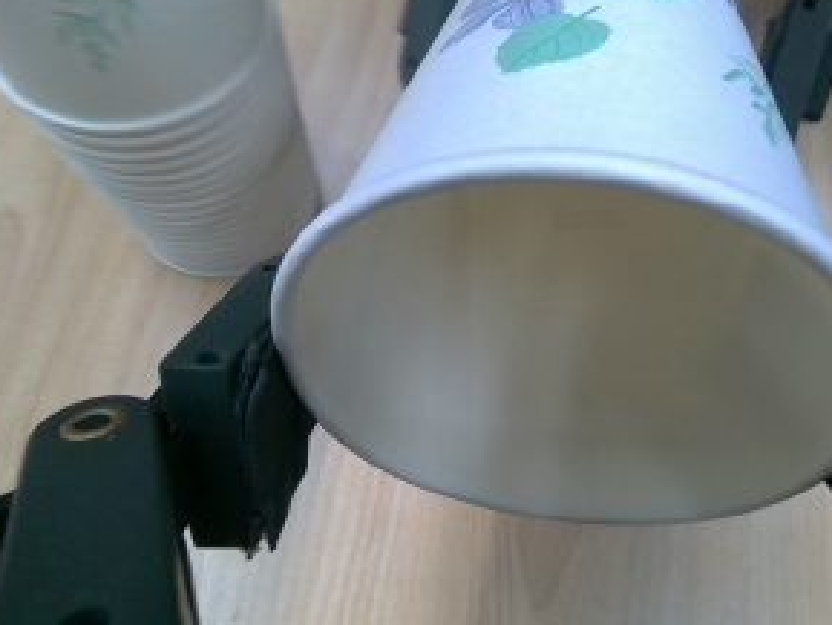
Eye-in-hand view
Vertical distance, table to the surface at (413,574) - 0.0 cm
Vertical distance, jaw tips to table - 12.5 cm
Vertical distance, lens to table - 22.8 cm
